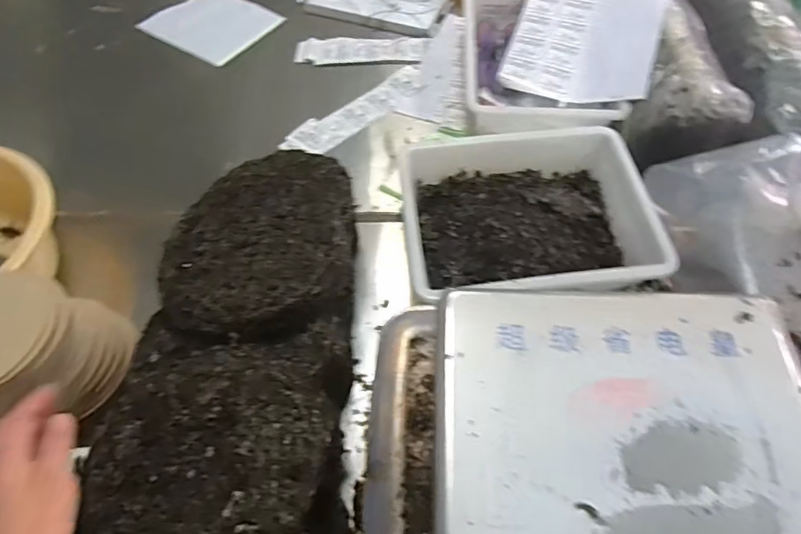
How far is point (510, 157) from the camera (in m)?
0.774
